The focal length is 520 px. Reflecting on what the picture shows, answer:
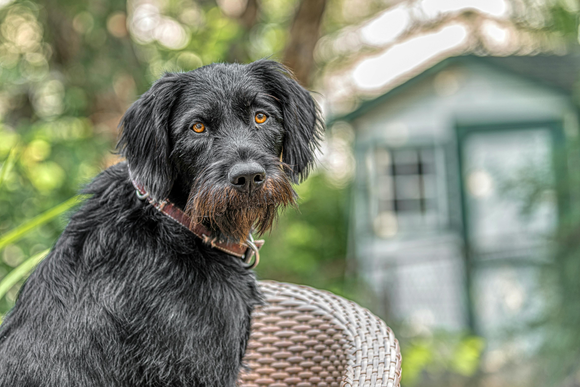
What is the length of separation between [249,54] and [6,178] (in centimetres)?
256

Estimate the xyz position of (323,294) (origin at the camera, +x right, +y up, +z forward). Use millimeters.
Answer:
(144, -432, 2215)

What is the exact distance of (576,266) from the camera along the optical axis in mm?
5176

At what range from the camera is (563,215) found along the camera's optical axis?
5.44 meters

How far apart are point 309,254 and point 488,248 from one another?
3.66 metres

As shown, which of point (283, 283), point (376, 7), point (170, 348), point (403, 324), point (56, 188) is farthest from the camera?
point (376, 7)

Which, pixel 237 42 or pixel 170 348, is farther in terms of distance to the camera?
pixel 237 42

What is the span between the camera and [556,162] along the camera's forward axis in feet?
18.5

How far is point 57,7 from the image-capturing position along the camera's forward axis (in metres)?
4.78

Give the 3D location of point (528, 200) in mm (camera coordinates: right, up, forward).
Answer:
(2774, -81, 6000)

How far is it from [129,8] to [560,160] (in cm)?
485

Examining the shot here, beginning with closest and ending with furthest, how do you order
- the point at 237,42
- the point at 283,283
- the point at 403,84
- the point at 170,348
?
the point at 170,348 → the point at 283,283 → the point at 237,42 → the point at 403,84

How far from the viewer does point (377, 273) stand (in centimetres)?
834

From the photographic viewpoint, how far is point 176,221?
165 cm

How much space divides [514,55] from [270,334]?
773cm

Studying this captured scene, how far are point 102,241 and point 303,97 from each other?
0.88 metres

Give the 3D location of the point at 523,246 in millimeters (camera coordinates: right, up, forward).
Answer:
(3235, -737, 7168)

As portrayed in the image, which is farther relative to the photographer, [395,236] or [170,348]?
[395,236]

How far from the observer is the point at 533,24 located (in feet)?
18.8

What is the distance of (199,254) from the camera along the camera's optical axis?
1.68 m

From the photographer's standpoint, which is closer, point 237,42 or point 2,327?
point 2,327

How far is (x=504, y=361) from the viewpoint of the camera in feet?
21.0

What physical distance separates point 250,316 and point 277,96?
791 mm
